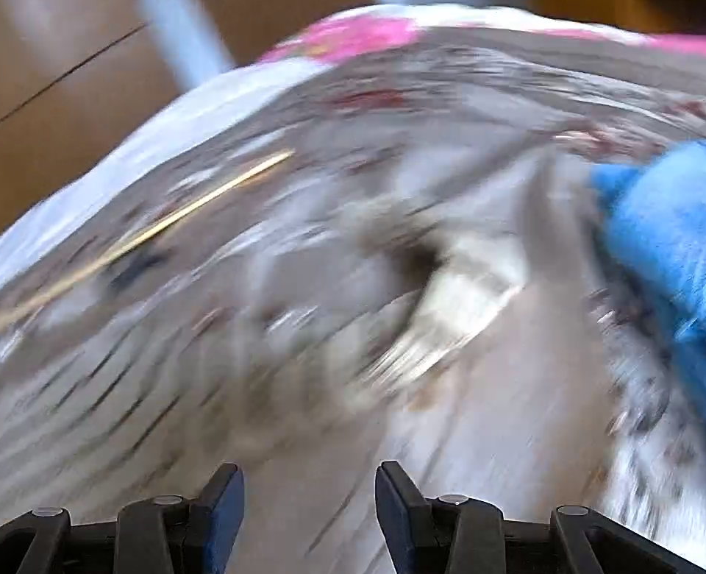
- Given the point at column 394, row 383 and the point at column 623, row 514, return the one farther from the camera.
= point at column 394, row 383
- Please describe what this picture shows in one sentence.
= A blurred view past two dark gripper jaws shows a rumpled, patterned cloth with a thin stick, a pale object and a fuzzy item lying on it.
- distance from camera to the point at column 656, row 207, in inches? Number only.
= 9.1
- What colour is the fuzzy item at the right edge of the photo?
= Bright blue
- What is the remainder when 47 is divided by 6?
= The remainder is 5.
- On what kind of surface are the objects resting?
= A rumpled, patterned cloth
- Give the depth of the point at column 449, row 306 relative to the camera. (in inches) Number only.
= 10.1
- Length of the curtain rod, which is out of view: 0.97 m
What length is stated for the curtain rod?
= 0.97 m
